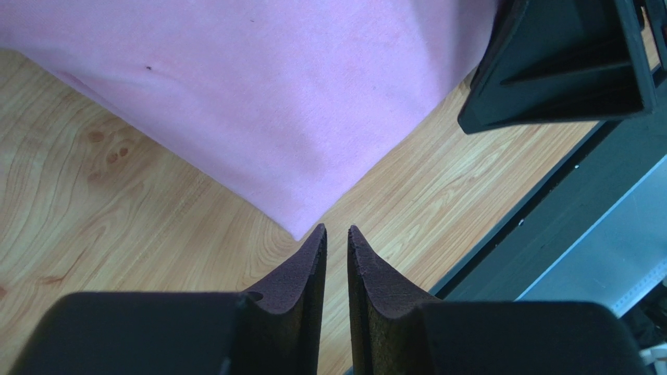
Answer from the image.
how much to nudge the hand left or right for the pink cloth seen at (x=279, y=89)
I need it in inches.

1.0 inches to the left

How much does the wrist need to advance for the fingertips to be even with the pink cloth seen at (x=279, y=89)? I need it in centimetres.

About 4.3 centimetres

